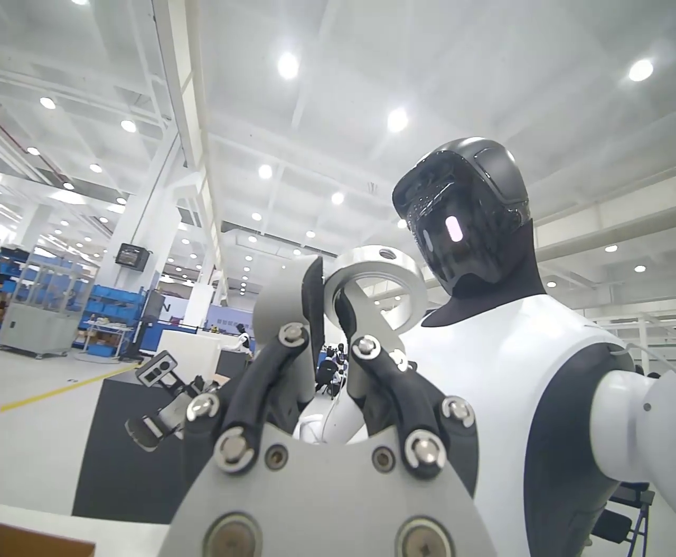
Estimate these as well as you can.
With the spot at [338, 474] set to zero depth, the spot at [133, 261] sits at 5.387 m.
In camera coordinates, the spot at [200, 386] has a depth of 0.436 m.
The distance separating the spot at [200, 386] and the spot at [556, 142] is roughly 4.822 m.
